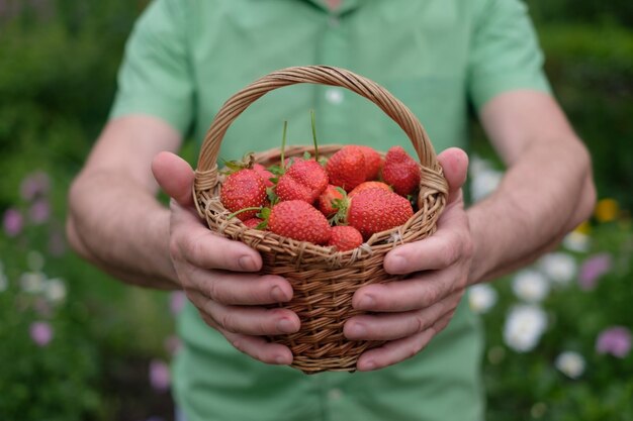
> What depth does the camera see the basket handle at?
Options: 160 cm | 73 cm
73 cm
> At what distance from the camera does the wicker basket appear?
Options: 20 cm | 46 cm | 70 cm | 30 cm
70 cm
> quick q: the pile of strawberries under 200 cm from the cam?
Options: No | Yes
Yes
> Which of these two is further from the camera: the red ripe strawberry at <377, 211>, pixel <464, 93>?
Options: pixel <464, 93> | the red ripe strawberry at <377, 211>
pixel <464, 93>
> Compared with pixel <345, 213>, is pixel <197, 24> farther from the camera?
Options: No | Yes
Yes
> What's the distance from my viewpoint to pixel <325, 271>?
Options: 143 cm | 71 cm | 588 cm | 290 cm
71 cm
